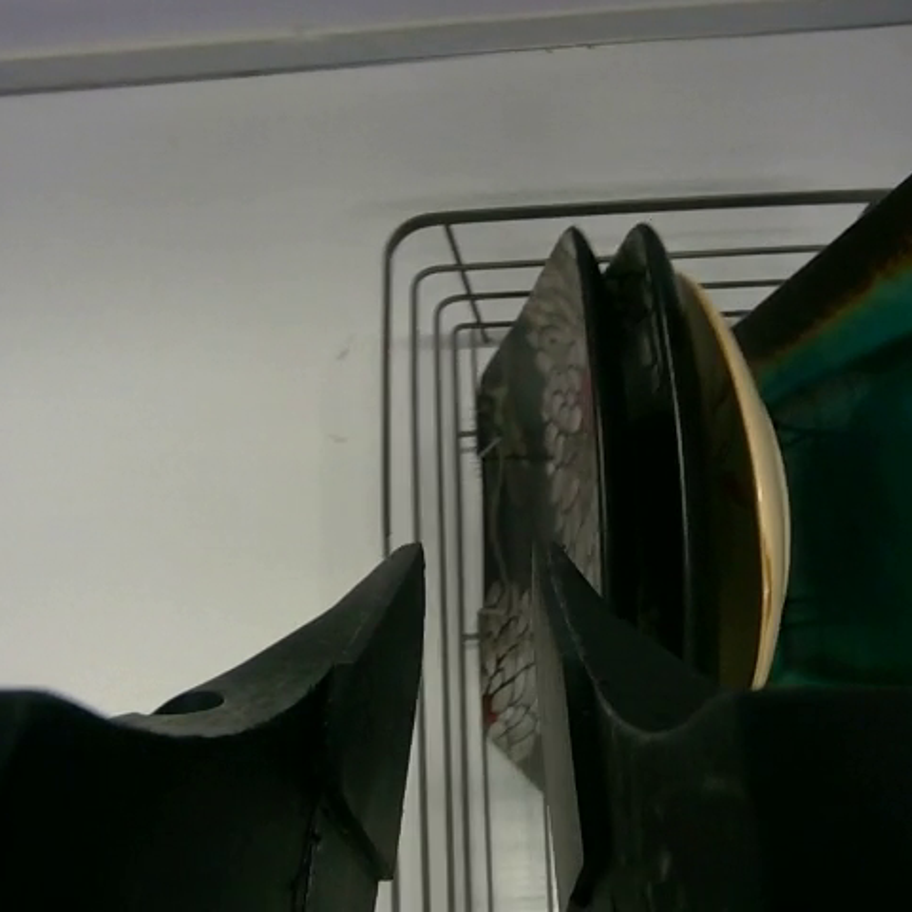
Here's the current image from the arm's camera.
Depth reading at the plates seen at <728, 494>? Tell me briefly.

Somewhere near 23 centimetres.

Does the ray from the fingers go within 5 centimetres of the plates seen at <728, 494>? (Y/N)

N

